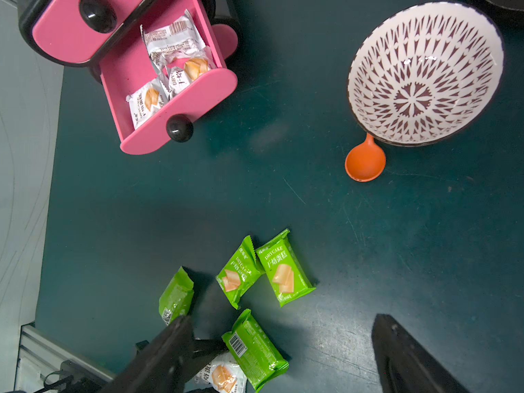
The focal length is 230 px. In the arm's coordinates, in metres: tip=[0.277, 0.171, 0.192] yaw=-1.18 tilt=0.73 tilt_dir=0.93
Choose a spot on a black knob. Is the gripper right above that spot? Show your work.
Black knob: at (91, 16)
Going straight down, the gripper lands at: (346, 273)
Gap right in the image ≈ -0.214 m
Gap up in the image ≈ 0.240 m
Image right, in the arm's axes = (cos(yaw), sin(yaw)) = (cos(-1.18), sin(-1.18)) = (0.381, -0.925)
Image up, in the arm's axes = (-sin(yaw), cos(yaw)) = (0.925, 0.381)
Move = gap right · image right + gap up · image up = -0.214 · (0.381, -0.925) + 0.240 · (0.925, 0.381) = (0.140, 0.289) m
New position = tip + move = (0.277, 0.171) + (0.140, 0.289) = (0.417, 0.460) m
Distance to move = √(0.140² + 0.289²) = 0.321 m
Lined up (within 0.02 m)? 0.321 ≥ 0.02, so no
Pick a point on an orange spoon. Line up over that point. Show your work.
Orange spoon: at (365, 159)
Going straight down, the gripper lands at: (346, 273)
Gap right in the image ≈ 0.026 m
Gap up in the image ≈ 0.118 m
Image right, in the arm's axes = (cos(yaw), sin(yaw)) = (cos(-1.18), sin(-1.18)) = (0.381, -0.925)
Image up, in the arm's axes = (-sin(yaw), cos(yaw)) = (0.925, 0.381)
Move = gap right · image right + gap up · image up = 0.026 · (0.381, -0.925) + 0.118 · (0.925, 0.381) = (0.119, 0.021) m
New position = tip + move = (0.277, 0.171) + (0.119, 0.021) = (0.396, 0.192) m
Distance to move = √(0.119² + 0.021²) = 0.121 m
Lined up before moving (within 0.02 m)? 0.121 ≥ 0.02, so no
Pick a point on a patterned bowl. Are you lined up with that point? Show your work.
Patterned bowl: at (427, 66)
Going straight down, the gripper lands at: (346, 273)
Gap right in the image ≈ 0.087 m
Gap up in the image ≈ 0.191 m
Image right, in the arm's axes = (cos(yaw), sin(yaw)) = (cos(-1.18), sin(-1.18)) = (0.381, -0.925)
Image up, in the arm's axes = (-sin(yaw), cos(yaw)) = (0.925, 0.381)
Move = gap right · image right + gap up · image up = 0.087 · (0.381, -0.925) + 0.191 · (0.925, 0.381) = (0.210, -0.008) m
New position = tip + move = (0.277, 0.171) + (0.210, -0.008) = (0.487, 0.163) m
Distance to move = √(0.210² + (-0.008)²) = 0.210 m
Lined up (within 0.02 m)? 0.210 ≥ 0.02, so no
